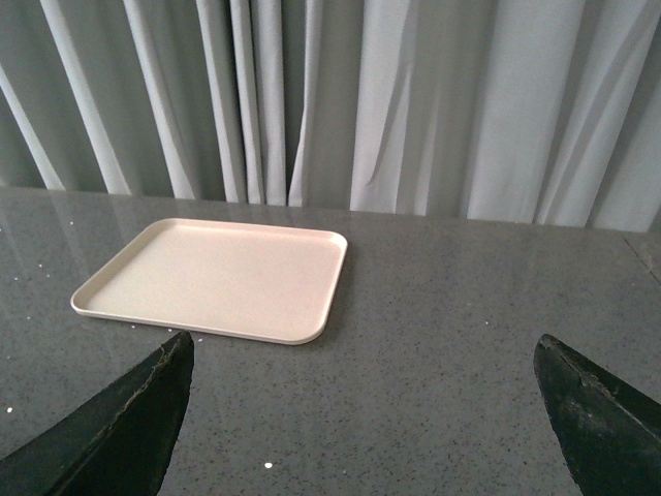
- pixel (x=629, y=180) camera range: 0.582 metres
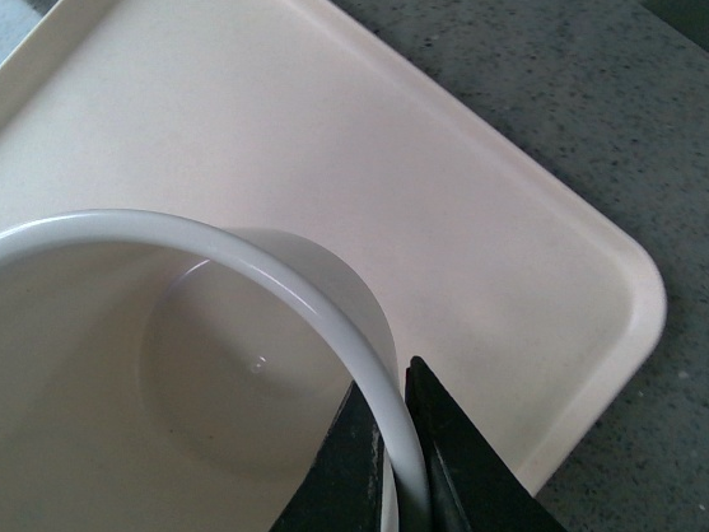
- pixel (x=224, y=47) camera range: 0.241 metres
